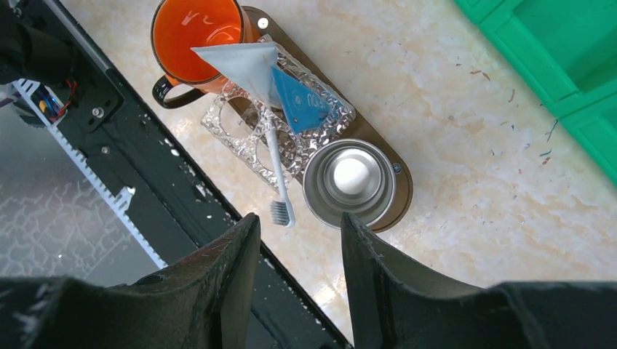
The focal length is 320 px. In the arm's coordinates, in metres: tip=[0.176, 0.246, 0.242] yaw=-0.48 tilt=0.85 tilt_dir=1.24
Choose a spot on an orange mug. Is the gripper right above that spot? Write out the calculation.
Orange mug: pixel (193, 23)
Where the gripper would land: (332, 190)
Error right in the image ≈ -0.136 m
Error up in the image ≈ 0.167 m
Image right, in the arm's axes = (cos(yaw), sin(yaw)) = (cos(-0.48), sin(-0.48)) = (0.887, -0.462)
Image up, in the arm's axes = (-sin(yaw), cos(yaw)) = (0.462, 0.887)
Move = error right * image right + error up * image up = -0.136 * (0.887, -0.462) + 0.167 * (0.462, 0.887) = (-0.043, 0.211) m
New position = tip + move = (0.176, 0.246) + (-0.043, 0.211) = (0.133, 0.457) m
Distance to move = sqrt((-0.043)^2 + 0.211^2) = 0.215 m
Lined up (within 0.02 m)? 0.215 >= 0.02, so no
